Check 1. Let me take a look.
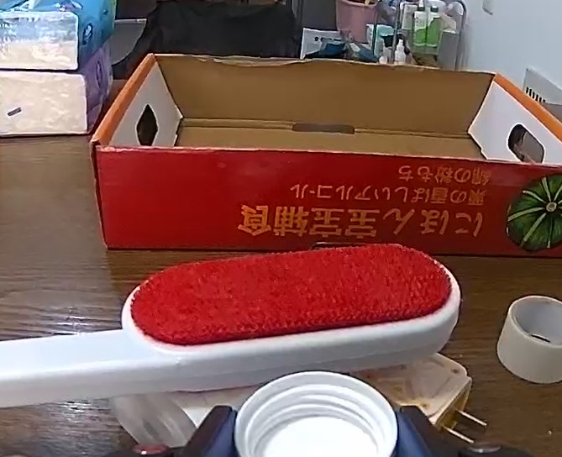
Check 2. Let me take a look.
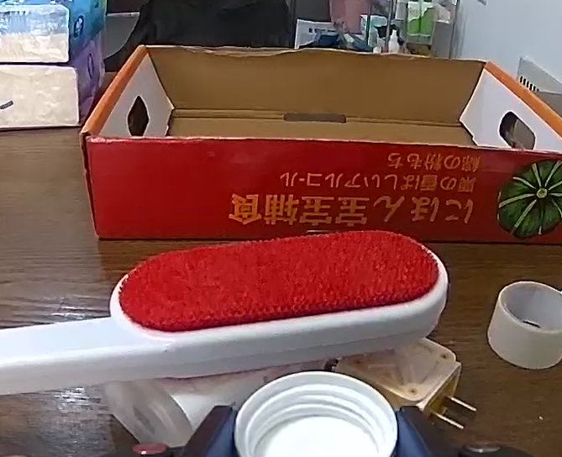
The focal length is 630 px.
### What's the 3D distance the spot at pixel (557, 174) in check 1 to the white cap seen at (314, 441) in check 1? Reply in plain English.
roughly 11.7 in

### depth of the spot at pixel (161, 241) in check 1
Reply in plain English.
I'd estimate 15.3 in.

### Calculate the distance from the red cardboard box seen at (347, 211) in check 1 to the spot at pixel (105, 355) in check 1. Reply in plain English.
Roughly 8.1 in in a straight line.

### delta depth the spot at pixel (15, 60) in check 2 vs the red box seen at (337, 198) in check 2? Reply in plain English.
Something like 5.5 in.

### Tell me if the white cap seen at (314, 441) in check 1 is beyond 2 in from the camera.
yes

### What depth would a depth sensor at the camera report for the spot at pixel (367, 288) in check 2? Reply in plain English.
Somewhere near 9.1 in.

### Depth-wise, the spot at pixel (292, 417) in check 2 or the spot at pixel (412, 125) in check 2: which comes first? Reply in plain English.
The spot at pixel (292, 417) in check 2 is closer to the camera.

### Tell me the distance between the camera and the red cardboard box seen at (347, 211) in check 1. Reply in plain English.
I'd say 15.1 in.

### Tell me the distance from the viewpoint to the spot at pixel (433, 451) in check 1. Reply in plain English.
Approximately 4.4 in.

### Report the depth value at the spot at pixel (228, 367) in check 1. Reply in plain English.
8.5 in, roughly.

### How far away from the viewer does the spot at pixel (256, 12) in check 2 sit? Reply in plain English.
70.0 in.

